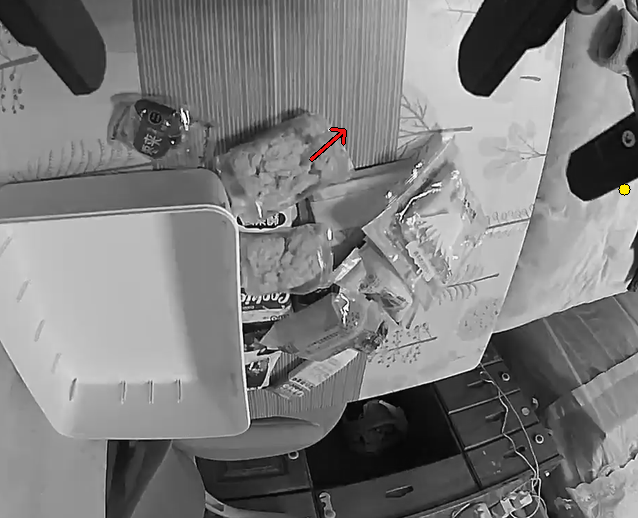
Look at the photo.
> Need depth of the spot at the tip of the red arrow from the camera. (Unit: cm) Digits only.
37.8
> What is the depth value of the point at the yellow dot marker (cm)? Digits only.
73.0
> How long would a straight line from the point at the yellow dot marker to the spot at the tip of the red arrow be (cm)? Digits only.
73.0
